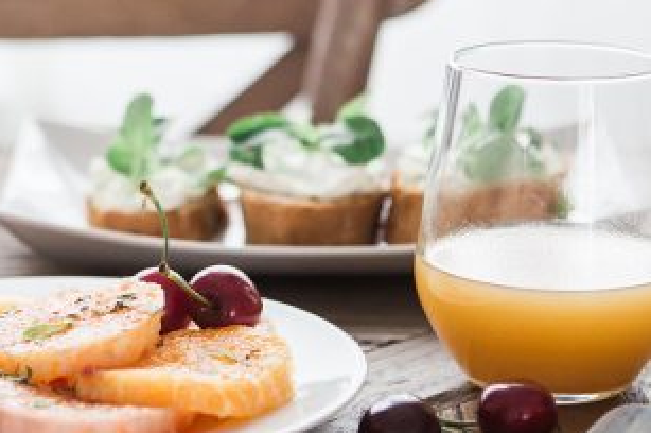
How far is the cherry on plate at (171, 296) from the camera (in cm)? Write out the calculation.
Edge pixels: (154, 267), (180, 329)
Actual span: about 2.2 cm
Apparent span = sqrt((180 - 154)^2 + (329 - 267)^2) = 67 px
Focal length: about 2500 px
Distance = focal length * actual span / apparent span = 2500 * 2.2 / 67 = 82.1 cm
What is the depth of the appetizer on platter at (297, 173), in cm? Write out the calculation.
Edge pixels: (225, 171), (389, 171)
Actual span: about 6.7 cm
Apparent span = 389 - 225 = 164 px
Distance = focal length * actual span / apparent span = 2500 * 6.7 / 164 = 102.1 cm
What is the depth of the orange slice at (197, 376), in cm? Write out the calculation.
Edge pixels: (74, 388), (293, 369)
Actual span: about 6.6 cm
Apparent span = sqrt((293 - 74)^2 + (388 - 369)^2) = 220 px
Distance = focal length * actual span / apparent span = 2500 * 6.6 / 220 = 75.0 cm
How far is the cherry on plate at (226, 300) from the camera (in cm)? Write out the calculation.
Edge pixels: (193, 308), (262, 307)
Actual span: about 2.2 cm
Apparent span = sqrt((262 - 193)^2 + (308 - 307)^2) = 69 px
Distance = focal length * actual span / apparent span = 2500 * 2.2 / 69 = 79.7 cm
